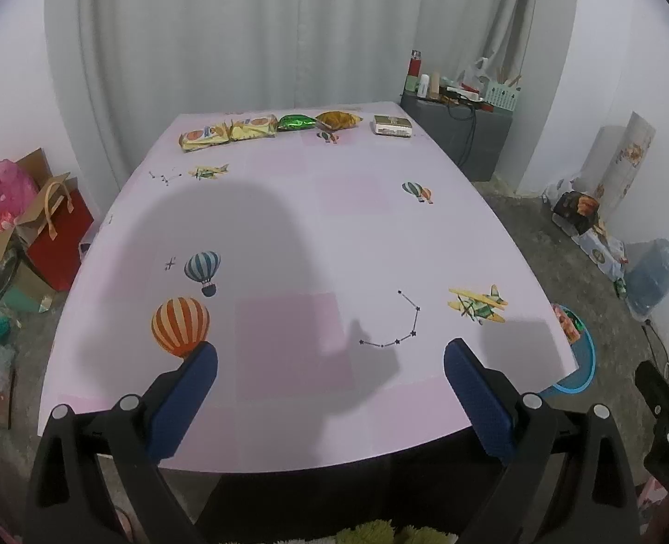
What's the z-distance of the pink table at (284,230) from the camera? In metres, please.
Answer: About 0.326 metres.
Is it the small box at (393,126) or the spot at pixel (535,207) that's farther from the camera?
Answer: The spot at pixel (535,207).
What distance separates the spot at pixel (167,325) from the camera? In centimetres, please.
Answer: About 23.6 centimetres.
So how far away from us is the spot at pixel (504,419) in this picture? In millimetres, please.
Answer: About 62 millimetres.
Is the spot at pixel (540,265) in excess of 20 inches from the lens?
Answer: Yes.
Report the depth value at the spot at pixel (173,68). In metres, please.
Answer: About 0.767 metres.
